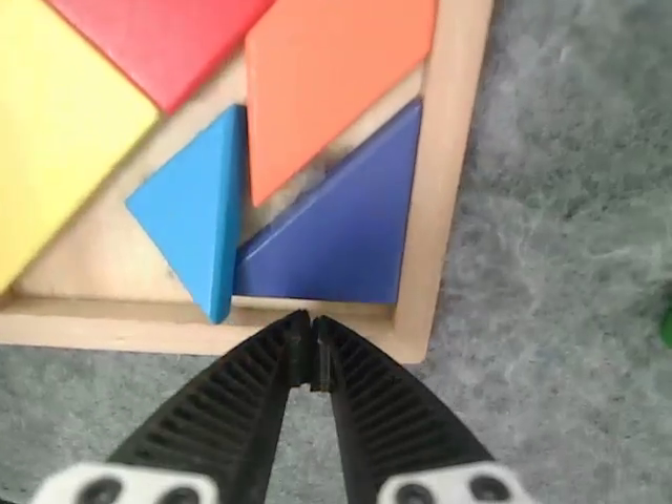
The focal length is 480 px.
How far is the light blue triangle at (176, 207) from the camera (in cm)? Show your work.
Physical size ≈ 2.7 cm
Opposite edges: (126, 201), (242, 216)
Apparent size = √((242 - 126)² + (216 - 201)²) = 117 px
Distance = focal length × physical size / apparent size = 480 × 2.7 / 117 = 11.1 cm
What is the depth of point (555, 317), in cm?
13.3
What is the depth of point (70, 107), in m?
0.103
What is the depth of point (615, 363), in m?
0.141
